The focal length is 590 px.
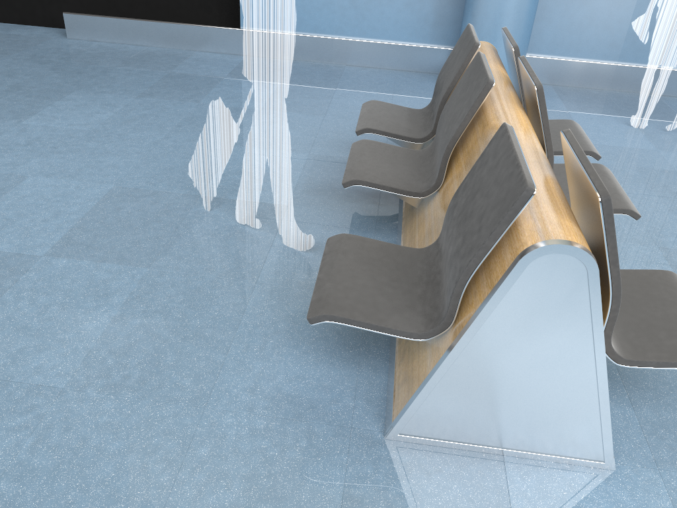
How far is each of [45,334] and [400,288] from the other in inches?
53.1

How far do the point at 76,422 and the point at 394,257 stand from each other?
1.18 metres

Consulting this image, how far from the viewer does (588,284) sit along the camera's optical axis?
1.50 m

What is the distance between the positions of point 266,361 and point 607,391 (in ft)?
3.76

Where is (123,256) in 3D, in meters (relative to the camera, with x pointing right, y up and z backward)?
(-0.99, -0.01, -2.69)

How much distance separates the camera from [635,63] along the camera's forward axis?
5.43 m

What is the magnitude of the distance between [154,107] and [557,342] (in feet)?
12.0

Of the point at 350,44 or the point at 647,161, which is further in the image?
the point at 350,44

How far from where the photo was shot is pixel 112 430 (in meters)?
1.86

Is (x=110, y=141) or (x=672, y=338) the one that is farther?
(x=110, y=141)

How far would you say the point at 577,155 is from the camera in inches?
66.6

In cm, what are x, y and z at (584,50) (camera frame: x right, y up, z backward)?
(228, 188, -542)

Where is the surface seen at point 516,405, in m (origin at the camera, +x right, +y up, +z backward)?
(0.54, -0.45, -1.76)

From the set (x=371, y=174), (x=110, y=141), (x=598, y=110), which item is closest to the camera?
(x=371, y=174)

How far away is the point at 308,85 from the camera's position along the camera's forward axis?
5078 millimetres

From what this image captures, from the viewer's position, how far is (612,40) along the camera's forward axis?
17.5ft

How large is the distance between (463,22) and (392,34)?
792mm

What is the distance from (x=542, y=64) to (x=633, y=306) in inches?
164

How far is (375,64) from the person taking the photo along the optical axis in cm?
568

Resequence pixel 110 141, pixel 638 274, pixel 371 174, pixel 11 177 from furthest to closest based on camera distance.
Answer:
pixel 110 141 → pixel 11 177 → pixel 371 174 → pixel 638 274

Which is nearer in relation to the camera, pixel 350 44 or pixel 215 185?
pixel 215 185

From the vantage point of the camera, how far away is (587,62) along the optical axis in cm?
544

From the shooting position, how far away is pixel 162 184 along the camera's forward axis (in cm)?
332
